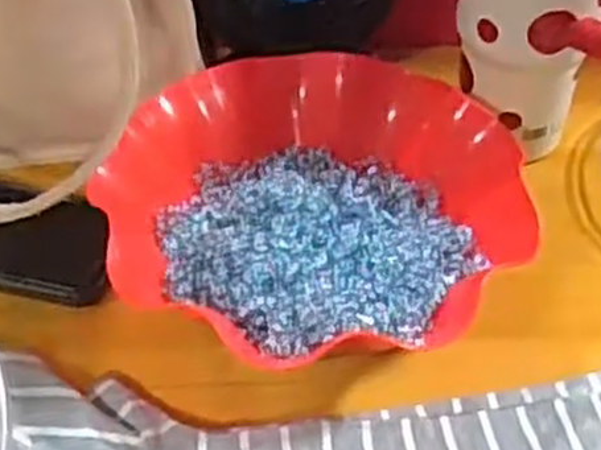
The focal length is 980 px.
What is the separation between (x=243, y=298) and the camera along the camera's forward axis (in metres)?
0.48

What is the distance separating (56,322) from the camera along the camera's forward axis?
52.7 cm

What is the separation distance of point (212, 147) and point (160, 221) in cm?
6.3

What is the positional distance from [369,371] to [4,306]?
19.9cm

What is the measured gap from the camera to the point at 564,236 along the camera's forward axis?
0.59 metres

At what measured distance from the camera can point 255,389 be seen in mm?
493

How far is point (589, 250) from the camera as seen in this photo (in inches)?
22.66

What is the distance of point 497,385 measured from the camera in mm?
495

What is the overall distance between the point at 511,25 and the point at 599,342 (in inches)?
7.10

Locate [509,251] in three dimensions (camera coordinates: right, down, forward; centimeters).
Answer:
(11.0, 1.4, 51.1)

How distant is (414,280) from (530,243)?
6.6 cm

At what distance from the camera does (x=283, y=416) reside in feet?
1.56

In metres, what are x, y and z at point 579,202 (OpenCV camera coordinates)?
(0.173, -0.014, 0.603)

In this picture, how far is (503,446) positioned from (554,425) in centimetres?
2.8

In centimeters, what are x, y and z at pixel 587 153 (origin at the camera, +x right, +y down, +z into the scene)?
(18.5, -4.6, 62.4)

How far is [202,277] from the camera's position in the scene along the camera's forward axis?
1.612ft

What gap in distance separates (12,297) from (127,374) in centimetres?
8.4

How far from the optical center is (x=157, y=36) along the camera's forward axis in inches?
21.95
